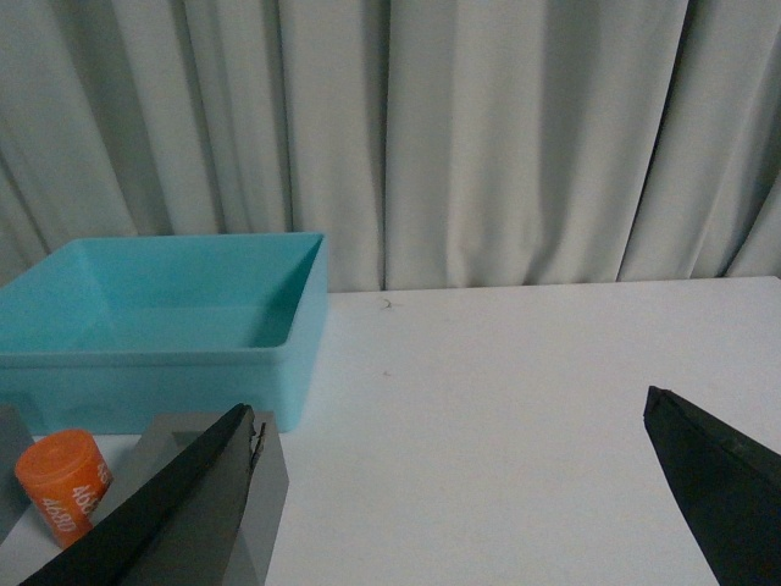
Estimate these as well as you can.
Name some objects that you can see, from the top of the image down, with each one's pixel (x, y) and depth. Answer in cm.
gray curtain: [450, 143]; 54.9 cm
gray box: [167, 435]; 34.3 cm
gray box: [15, 437]; 37.1 cm
orange pill bottle: [65, 474]; 31.9 cm

